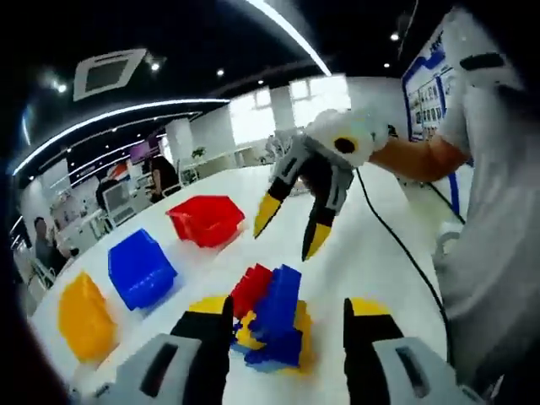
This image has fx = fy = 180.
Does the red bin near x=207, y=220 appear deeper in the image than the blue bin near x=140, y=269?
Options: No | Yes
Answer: Yes
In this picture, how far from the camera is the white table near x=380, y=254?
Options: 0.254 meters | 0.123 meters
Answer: 0.254 meters
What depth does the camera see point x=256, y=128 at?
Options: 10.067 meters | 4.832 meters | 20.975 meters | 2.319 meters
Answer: 4.832 meters
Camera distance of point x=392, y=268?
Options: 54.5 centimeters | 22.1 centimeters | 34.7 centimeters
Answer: 22.1 centimeters
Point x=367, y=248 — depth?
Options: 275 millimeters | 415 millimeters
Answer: 275 millimeters
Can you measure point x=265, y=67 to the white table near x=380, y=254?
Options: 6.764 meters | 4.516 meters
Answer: 4.516 meters
